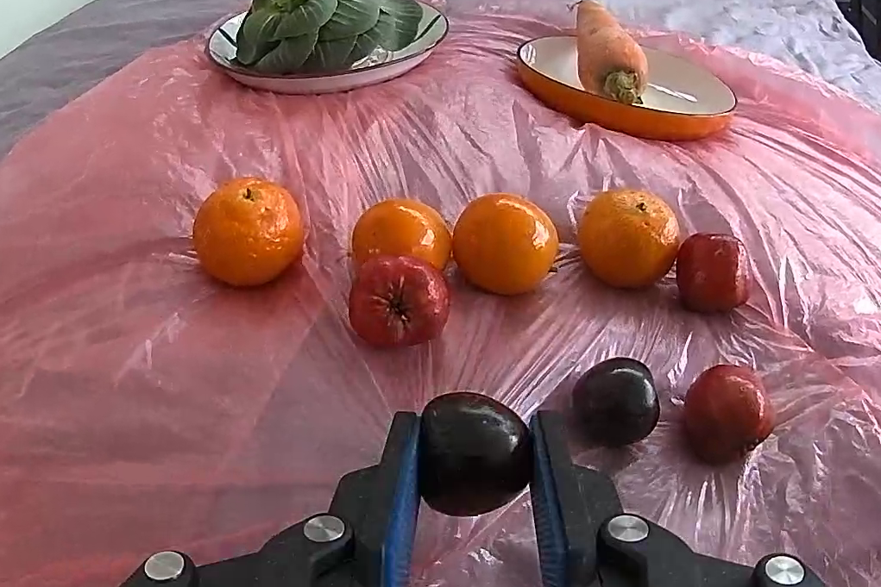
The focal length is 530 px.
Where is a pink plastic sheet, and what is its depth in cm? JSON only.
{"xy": [110, 408], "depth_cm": 14.3}
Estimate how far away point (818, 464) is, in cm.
15.2
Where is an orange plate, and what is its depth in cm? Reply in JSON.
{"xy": [551, 57], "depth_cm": 38.2}
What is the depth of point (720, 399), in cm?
15.7
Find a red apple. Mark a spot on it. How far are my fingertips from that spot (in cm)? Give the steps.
Where the fingertips would meet: pixel (469, 431), depth ≈ 13.1 cm
Red apple: pixel (398, 298), depth ≈ 16.8 cm
Forward = object depth - fingertip depth = 16.8 - 13.1 = 3.7 cm
Right of the fingertips ≈ -2.3 cm
Down from the fingertips ≈ -3.3 cm
Distance = sqrt(forward^2 + right^2 + down^2) = sqrt(3.7^2 + (-2.3)^2 + (-3.3)^2) = 5.5 cm
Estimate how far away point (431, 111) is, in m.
0.298
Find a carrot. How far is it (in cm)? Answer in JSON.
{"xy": [613, 69], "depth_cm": 31.9}
